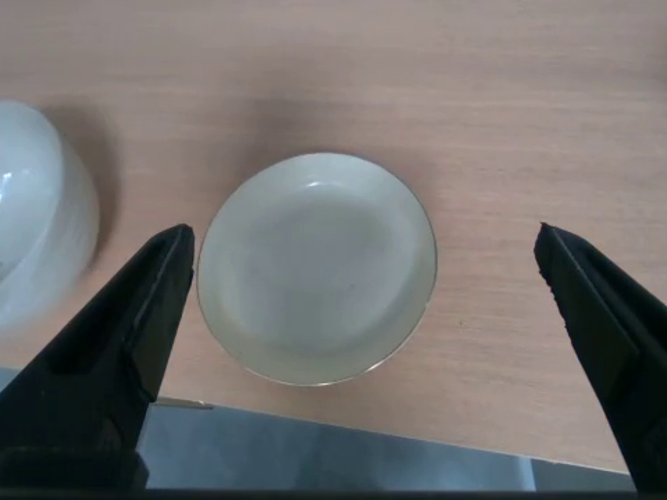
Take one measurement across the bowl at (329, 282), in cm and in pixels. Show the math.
True span: about 14.9 cm
Endpoints: (237, 190), (397, 349)
Span in pixels = sqrt((397 - 237)^2 + (349 - 190)^2) = 226 px
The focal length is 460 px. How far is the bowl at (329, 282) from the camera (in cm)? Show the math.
Depth = focal length * true span / span in pixels = 460 * 14.9 / 226 = 30.3 cm
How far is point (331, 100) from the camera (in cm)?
35.7
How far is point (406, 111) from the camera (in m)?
0.341
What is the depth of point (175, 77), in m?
0.396
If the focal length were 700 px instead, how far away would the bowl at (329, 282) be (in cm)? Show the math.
Depth = focal length * true span / span in pixels = 700 * 14.9 / 226 = 46.2 cm
